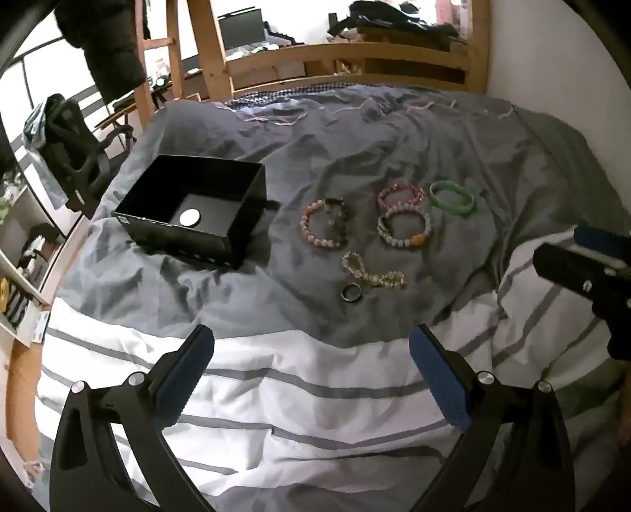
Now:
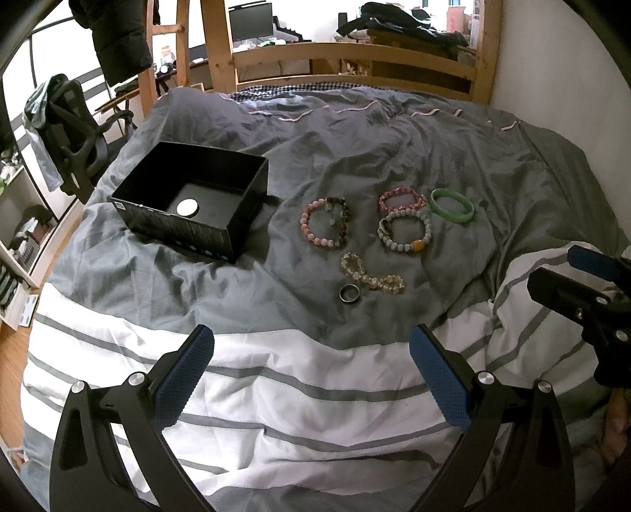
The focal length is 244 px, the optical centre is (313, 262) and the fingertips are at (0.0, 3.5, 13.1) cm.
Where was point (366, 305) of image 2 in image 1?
[368, 303]
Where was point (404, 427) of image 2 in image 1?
[411, 423]
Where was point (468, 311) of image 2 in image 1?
[472, 303]
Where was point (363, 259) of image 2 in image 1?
[363, 257]
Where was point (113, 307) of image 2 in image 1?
[121, 317]
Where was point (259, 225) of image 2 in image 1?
[259, 230]
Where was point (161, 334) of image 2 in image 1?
[168, 340]
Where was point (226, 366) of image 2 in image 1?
[232, 369]
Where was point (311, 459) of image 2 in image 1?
[317, 457]
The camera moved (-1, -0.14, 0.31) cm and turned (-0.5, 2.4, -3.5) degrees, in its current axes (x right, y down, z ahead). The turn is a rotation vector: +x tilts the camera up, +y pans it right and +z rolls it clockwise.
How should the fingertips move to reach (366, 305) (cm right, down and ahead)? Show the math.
Same point in image 1: (368, 303)
Lens distortion: small
With the camera's turn undone = (368, 303) rotated by (0.5, -2.4, 3.5) degrees = (355, 303)
Disparity in x = 355 - 366 = -11 px
Pixels from centre = 355 - 313 = 42 px
Depth = (focal length * move right - pixels from centre * move ahead) / disparity = (244 * (-1) - 42 * 0.31) / (-11) = (-244 - 13.02) / (-11) = -257.02 / (-11) = 23.4 cm
Right of the camera ≈ 5.2 cm
Down from the camera ≈ 4.3 cm
From the fingertips = (right, down, depth) - fingertips = (5.2, 4.3, 23.4) - (0.0, 3.5, 13.1) = (5.2, 0.8, 10.3) cm
Between the fingers? no
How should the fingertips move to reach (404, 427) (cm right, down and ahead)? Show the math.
Same point in image 1: (411, 423)
Lens distortion: too large to triangulate
Depth ≈ 14.5 cm
Right of the camera ≈ 7.0 cm
Down from the camera ≈ 12.7 cm
From the fingertips = (right, down, depth) - fingertips = (7.0, 12.7, 14.5) - (0.0, 3.5, 13.1) = (7.0, 9.2, 1.4) cm
Between the fingers? no
